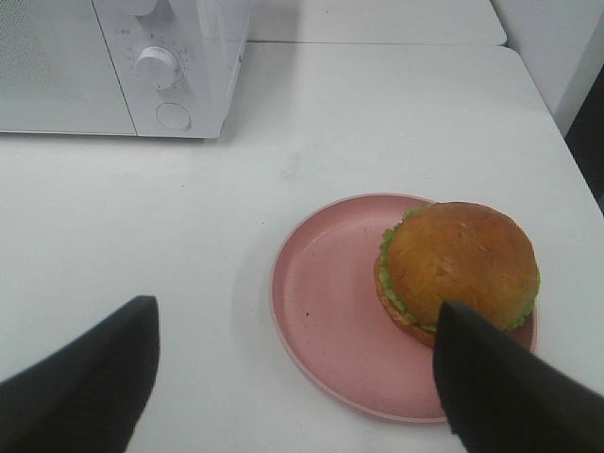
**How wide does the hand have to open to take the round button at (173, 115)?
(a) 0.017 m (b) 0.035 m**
(b) 0.035 m

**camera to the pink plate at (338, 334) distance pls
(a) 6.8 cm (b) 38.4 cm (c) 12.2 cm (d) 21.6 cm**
(b) 38.4 cm

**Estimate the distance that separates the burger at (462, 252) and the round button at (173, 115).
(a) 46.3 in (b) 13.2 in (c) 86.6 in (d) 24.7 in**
(b) 13.2 in

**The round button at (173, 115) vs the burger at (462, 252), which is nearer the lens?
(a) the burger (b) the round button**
(a) the burger

